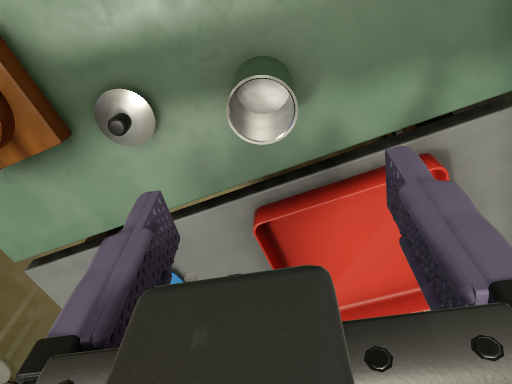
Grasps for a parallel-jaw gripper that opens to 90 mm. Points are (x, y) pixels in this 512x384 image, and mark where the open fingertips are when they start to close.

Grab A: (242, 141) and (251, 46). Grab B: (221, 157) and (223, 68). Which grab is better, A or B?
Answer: A

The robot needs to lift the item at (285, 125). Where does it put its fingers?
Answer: [[216, 97], [309, 100]]

